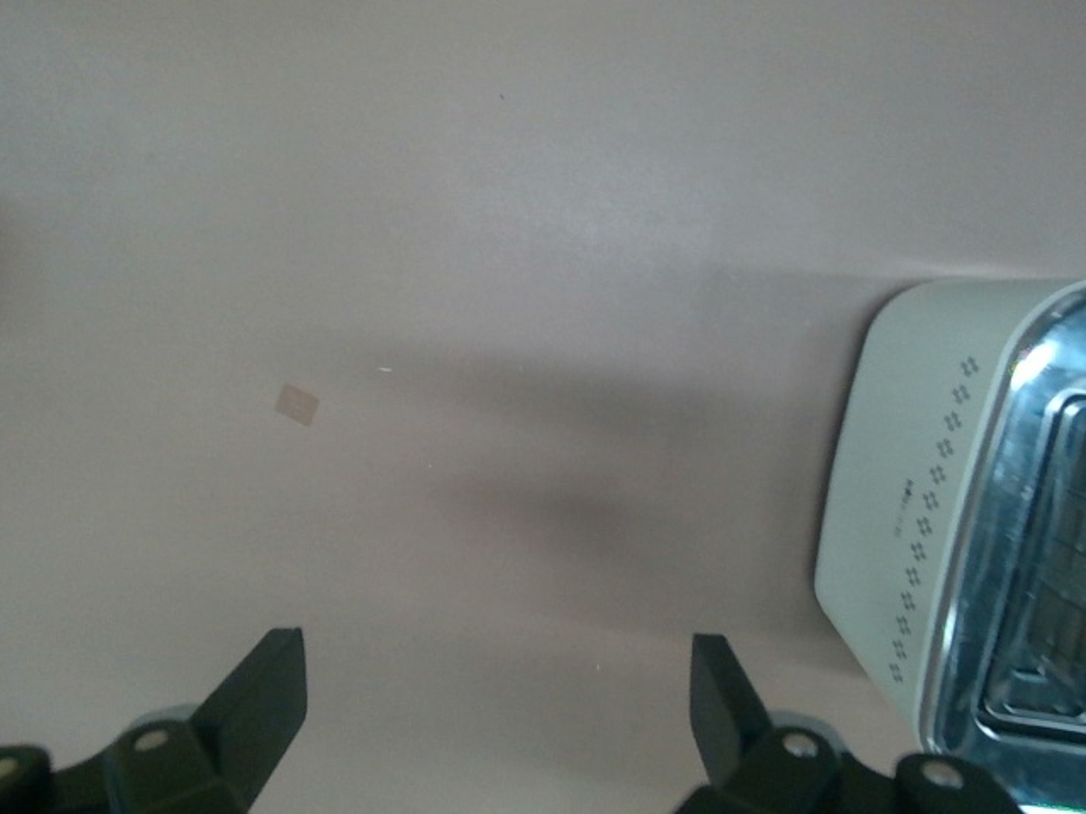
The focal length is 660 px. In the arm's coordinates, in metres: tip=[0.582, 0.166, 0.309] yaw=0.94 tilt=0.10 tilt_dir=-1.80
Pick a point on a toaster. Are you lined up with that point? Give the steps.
Toaster: pixel (923, 528)
Where the gripper would land: (567, 425)
Gap right in the picture ≈ 0.182 m
Gap up in the picture ≈ -0.026 m
Picture right, in the arm's axes = (cos(yaw), sin(yaw)) = (cos(0.94), sin(0.94)) = (0.590, 0.808)
Picture up, in the arm's axes = (-sin(yaw), cos(yaw)) = (-0.808, 0.590)
Move = gap right × picture right + gap up × picture up = 0.182 × (0.590, 0.808) + (-0.026) × (-0.808, 0.590) = (0.128, 0.132) m
Goal = tip + move = (0.582, 0.166) + (0.128, 0.132) = (0.710, 0.298) m
Length of the move = √(0.128² + 0.132²) = 0.184 m
Lined up (within 0.02 m)? 0.184 ≥ 0.02, so no
